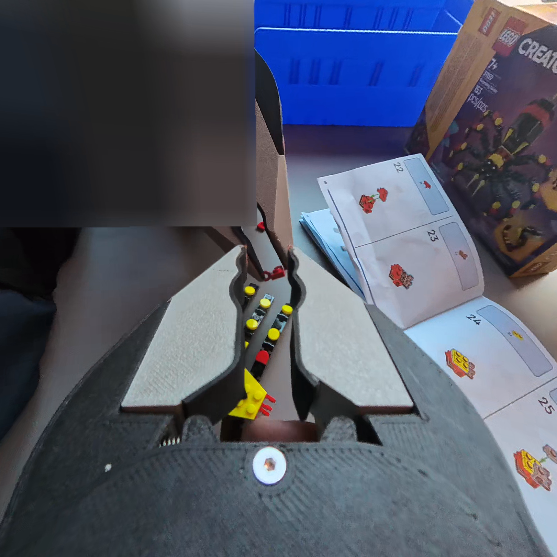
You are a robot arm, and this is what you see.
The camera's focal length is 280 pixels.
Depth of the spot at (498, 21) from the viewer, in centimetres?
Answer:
It's about 22.1 cm away.
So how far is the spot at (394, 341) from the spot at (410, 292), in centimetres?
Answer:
They're about 15.1 cm apart.
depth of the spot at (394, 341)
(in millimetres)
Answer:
The spot at (394, 341) sits about 82 mm away.
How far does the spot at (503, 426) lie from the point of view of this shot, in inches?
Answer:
7.1 in.
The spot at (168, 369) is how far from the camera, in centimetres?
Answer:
Depth: 7.1 cm.
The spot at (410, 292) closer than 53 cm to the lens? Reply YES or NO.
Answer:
YES.
